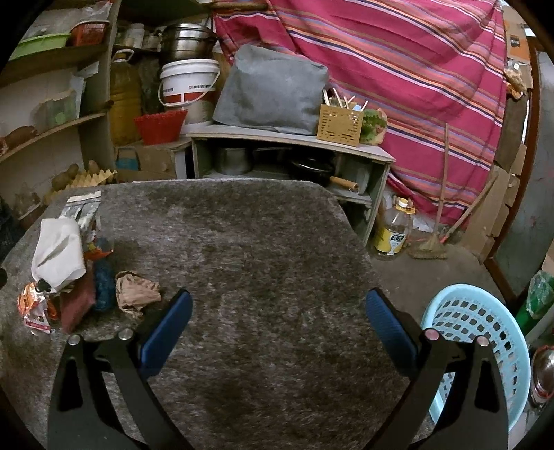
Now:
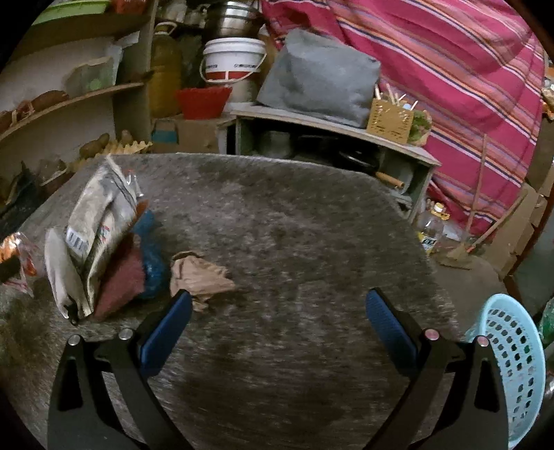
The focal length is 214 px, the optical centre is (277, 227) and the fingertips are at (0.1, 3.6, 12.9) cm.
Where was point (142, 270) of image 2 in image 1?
[94, 288]
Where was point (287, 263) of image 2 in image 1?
[213, 275]
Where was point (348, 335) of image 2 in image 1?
[261, 338]
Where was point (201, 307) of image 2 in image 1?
[137, 315]
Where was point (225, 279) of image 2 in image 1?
[154, 292]
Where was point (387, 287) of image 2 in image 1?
[308, 292]
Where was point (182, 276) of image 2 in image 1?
[121, 291]
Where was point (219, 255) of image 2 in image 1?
[157, 273]
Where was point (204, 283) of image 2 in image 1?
[136, 296]
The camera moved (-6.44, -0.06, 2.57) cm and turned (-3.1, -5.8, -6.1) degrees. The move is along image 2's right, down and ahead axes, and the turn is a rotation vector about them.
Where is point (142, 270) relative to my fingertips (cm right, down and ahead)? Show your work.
Match in image 1: (94, 288)
Lens distortion: too large to triangulate
Depth by eye ≈ 13.5 cm
Right of the camera ≈ -10.2 cm
Down from the camera ≈ 3.2 cm
From the fingertips = (right, down, depth) - fingertips = (-10.2, 3.2, 13.5) - (0.1, 3.6, 12.9) = (-10.3, -0.4, 0.6) cm
If I closed now, would that point be between the fingertips? no
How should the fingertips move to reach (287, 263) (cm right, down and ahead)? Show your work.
Match in image 1: (213, 275)
Lens distortion: too large to triangulate
Depth by eye ≈ 21.4 cm
Right of the camera = (x - centre x) * depth / focal length = (287 - 277) * 21.4 / 214 = 1.0 cm
Down from the camera = (y - centre y) * depth / focal length = (263 - 227) * 21.4 / 214 = 3.6 cm
From the fingertips = (right, down, depth) - fingertips = (1.0, 3.6, 21.4) - (0.1, 3.6, 12.9) = (0.9, 0.0, 8.5) cm
If I closed now, would that point be between the fingertips? no
